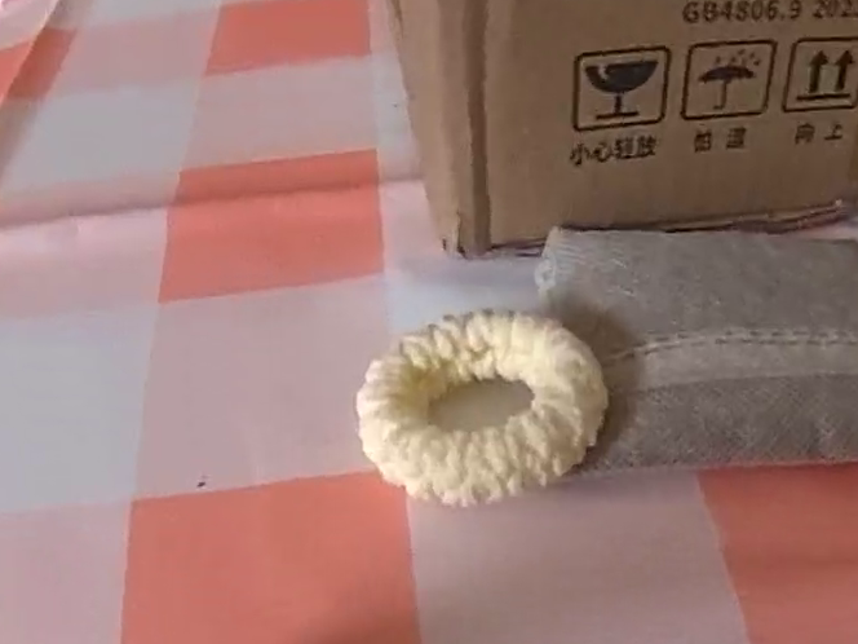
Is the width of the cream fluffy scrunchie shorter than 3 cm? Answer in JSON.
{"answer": false}
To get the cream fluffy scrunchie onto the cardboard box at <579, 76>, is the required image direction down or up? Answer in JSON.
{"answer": "up"}
